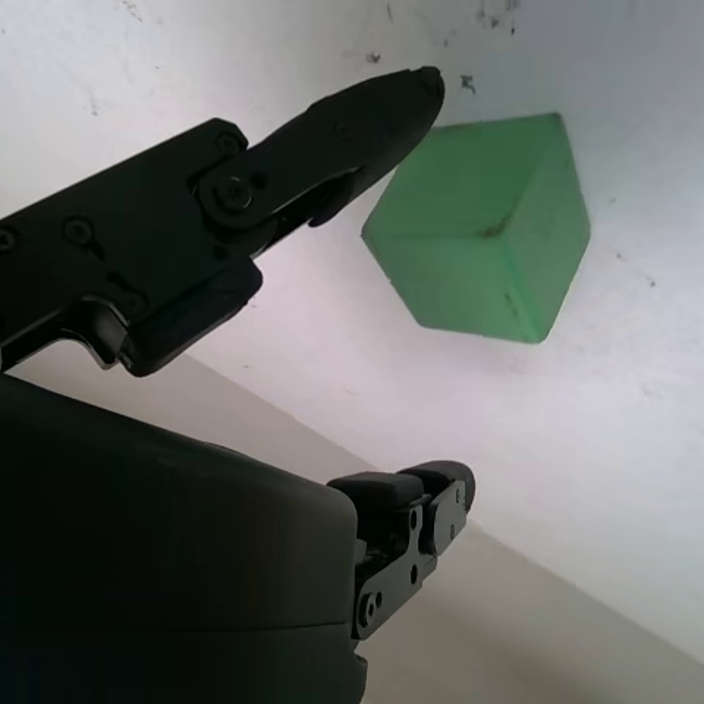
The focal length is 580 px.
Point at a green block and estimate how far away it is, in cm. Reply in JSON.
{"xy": [475, 231], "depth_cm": 15.3}
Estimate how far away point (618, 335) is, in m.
0.24
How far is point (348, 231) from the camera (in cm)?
28.0
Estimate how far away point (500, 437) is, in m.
0.41
